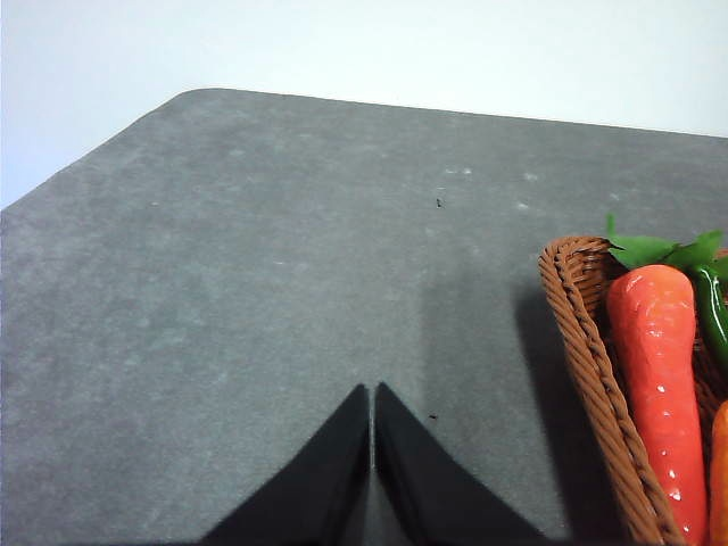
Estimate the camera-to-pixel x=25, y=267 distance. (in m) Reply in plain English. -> Around 0.355 m.
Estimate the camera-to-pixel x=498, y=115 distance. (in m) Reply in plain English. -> Around 0.717 m.
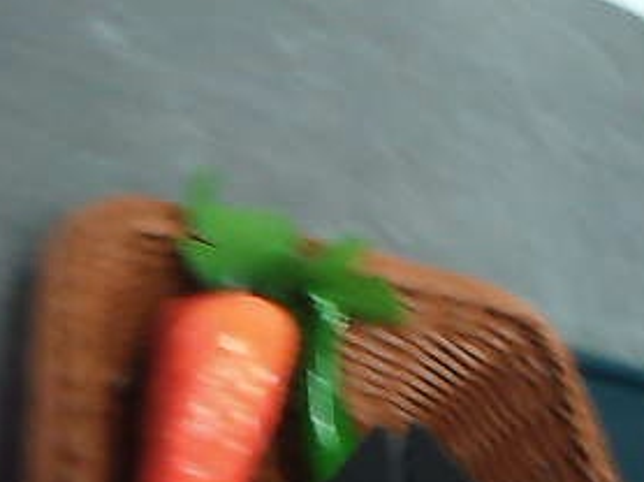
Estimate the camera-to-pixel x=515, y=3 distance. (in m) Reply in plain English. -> Around 0.746 m.
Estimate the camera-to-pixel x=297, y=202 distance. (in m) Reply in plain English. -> Around 0.480 m.
